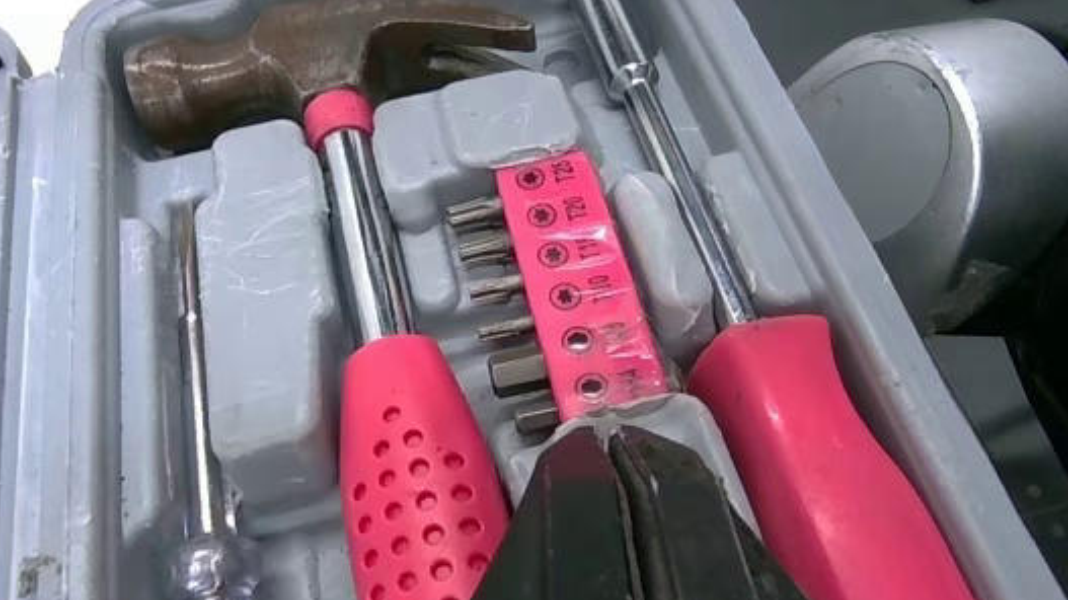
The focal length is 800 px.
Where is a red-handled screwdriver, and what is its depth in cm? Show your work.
Pixel: (844, 517)
Edge pixels: (735, 459), (848, 399)
Size in pixels = sqrt((848 - 735)^2 + (459 - 399)^2) = 128 px
Real size ≈ 1.7 cm
Depth = focal length * real size / size in pixels = 800 * 1.7 / 128 = 10.6 cm
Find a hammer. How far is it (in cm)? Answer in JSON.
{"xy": [424, 511], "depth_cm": 10.3}
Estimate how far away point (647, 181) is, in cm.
13.0
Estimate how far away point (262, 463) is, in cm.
11.0
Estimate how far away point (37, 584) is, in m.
0.096
